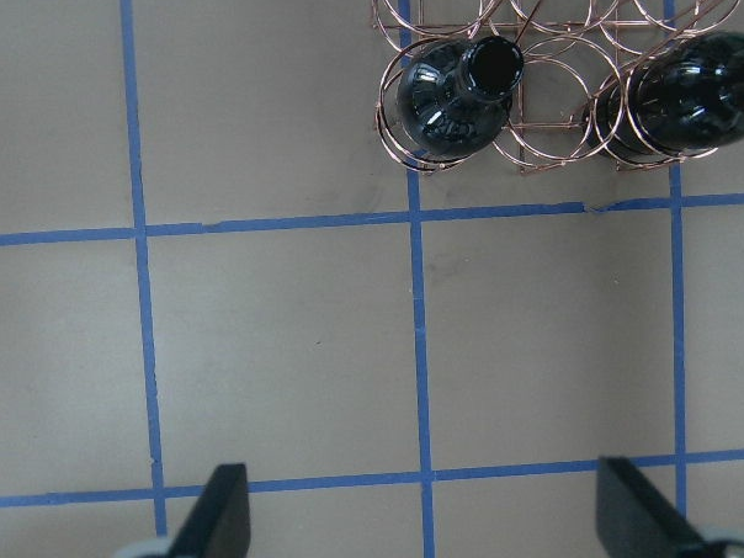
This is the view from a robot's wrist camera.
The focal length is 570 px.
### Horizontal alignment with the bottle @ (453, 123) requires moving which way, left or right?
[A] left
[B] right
B

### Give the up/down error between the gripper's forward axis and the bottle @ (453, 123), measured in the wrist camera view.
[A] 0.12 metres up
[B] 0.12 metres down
A

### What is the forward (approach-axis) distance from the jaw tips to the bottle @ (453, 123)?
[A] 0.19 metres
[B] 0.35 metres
A

